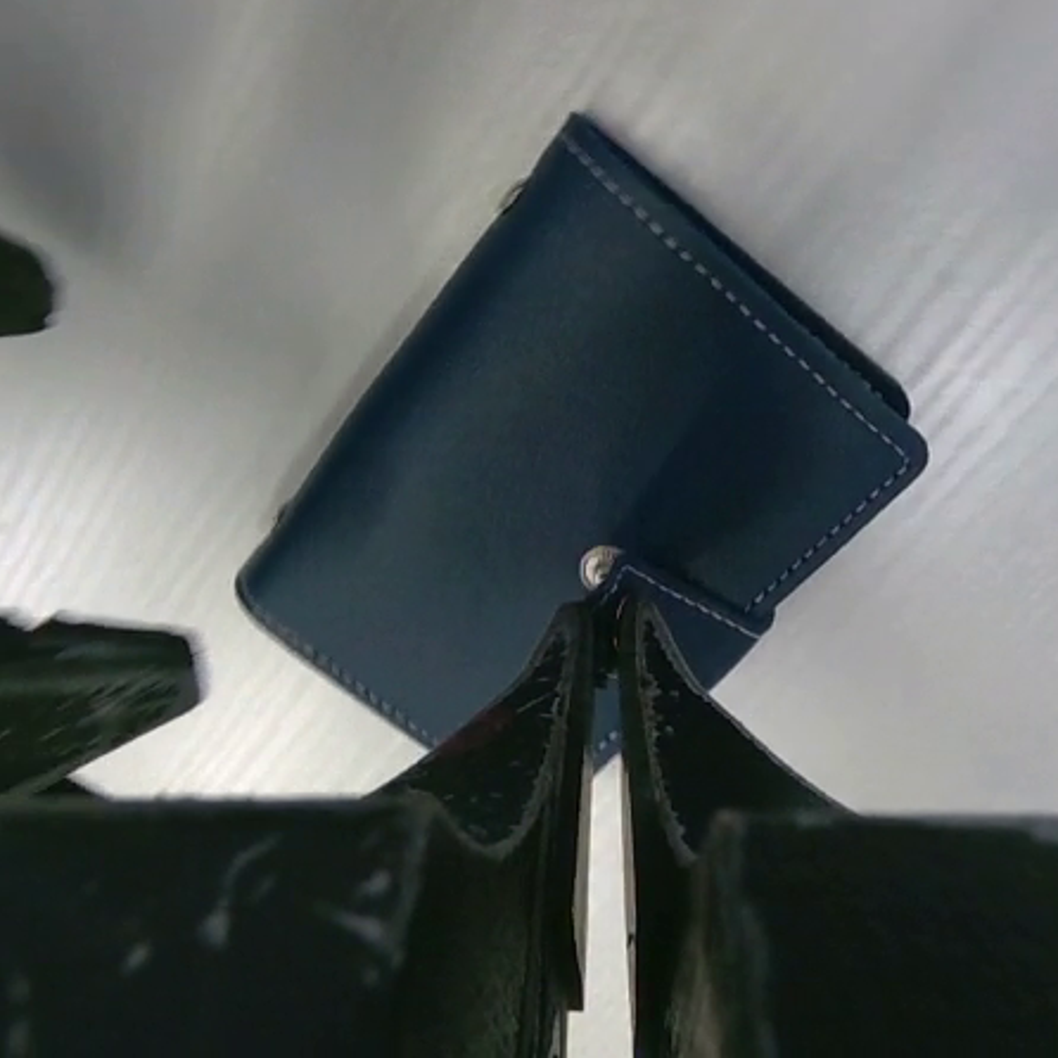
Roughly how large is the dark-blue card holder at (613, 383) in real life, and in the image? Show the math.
Actual size ≈ 10.9 cm
Edge pixels: (389, 716), (766, 270)
Apparent size = √((766 − 389)² + (716 − 270)²) = 584 px
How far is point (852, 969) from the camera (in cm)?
3.0
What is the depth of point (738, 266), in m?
0.146
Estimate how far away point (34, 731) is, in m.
0.108
